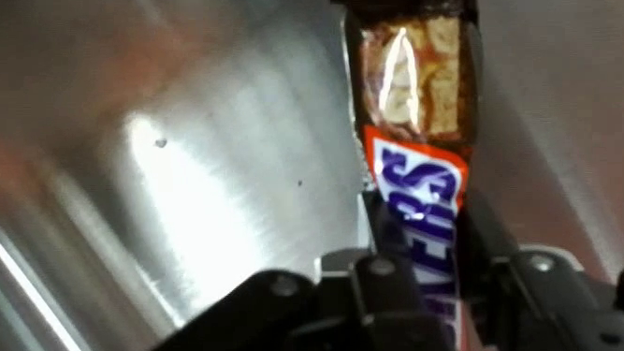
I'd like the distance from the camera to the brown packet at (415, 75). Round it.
15 cm

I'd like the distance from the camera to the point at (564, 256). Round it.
13 cm

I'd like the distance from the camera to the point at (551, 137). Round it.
19 cm

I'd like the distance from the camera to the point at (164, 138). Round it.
19 cm

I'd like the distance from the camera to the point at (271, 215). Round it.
20 cm

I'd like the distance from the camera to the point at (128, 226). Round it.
20 cm

